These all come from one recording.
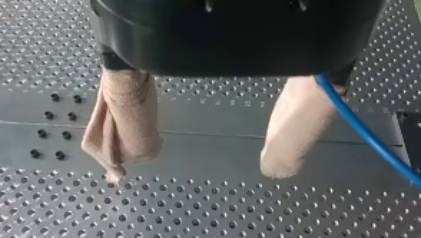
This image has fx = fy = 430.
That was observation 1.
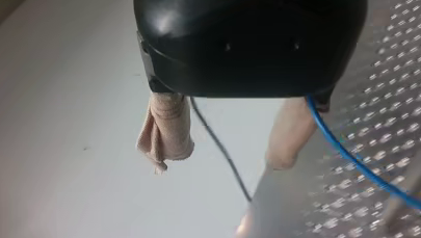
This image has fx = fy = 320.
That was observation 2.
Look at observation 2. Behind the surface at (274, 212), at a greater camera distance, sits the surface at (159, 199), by 31.7 inches.
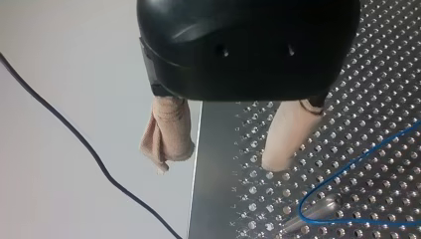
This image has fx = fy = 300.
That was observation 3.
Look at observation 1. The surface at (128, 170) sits 19.9 inches from the camera.
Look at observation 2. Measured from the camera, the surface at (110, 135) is 51.2 inches away.
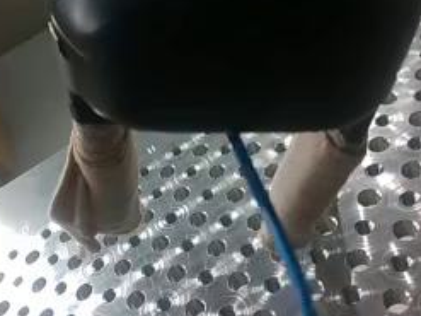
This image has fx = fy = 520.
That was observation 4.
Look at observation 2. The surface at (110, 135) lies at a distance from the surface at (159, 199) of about 14.7 inches.
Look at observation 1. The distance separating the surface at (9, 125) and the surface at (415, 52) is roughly 22.7 inches.
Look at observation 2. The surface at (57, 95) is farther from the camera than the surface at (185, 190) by 16.8 inches.
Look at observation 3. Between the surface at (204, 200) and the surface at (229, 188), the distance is 1.4 inches.
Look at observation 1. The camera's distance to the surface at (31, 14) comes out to 26.6 inches.
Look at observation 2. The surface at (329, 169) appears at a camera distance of 11.9 inches.
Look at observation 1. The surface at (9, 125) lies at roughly 21.3 inches from the camera.
